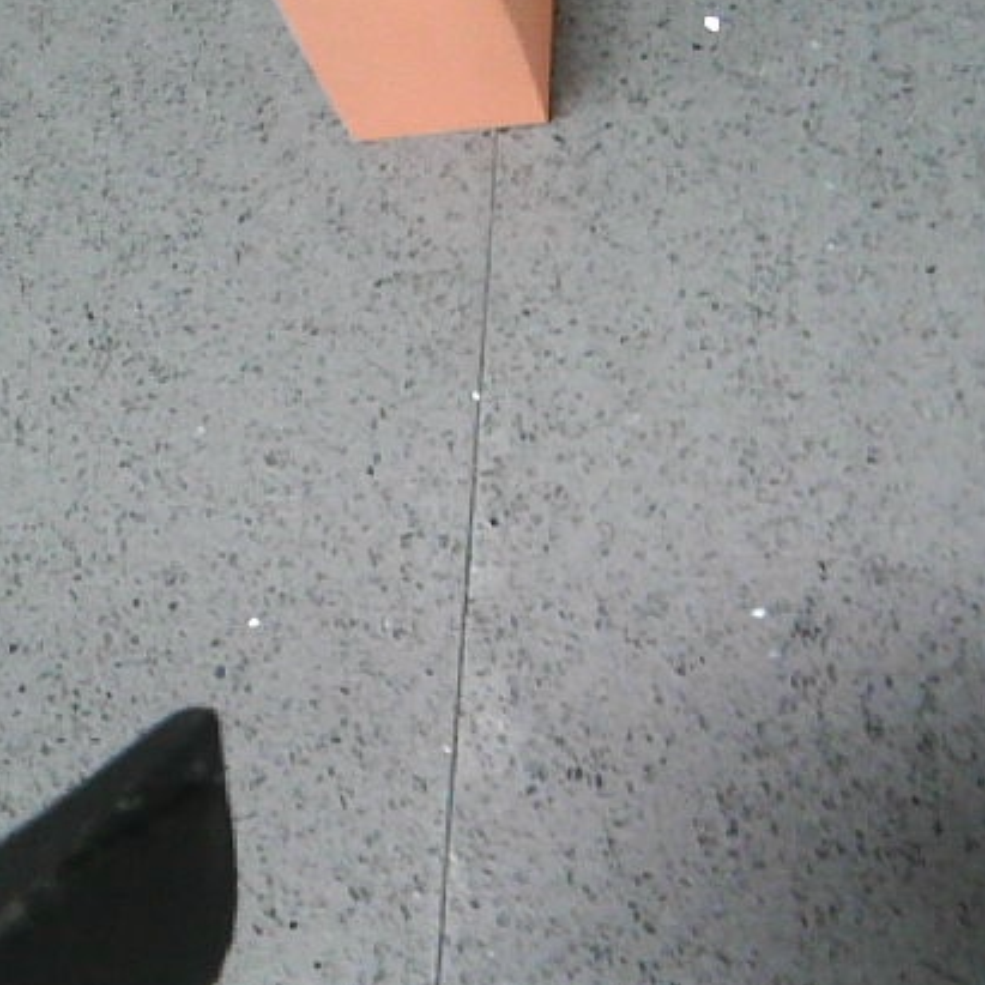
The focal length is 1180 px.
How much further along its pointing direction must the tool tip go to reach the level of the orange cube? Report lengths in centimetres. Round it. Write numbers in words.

Twenty-three centimetres

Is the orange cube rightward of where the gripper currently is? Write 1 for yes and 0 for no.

0

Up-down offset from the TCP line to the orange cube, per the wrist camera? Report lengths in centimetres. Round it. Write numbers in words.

Seven centimetres up

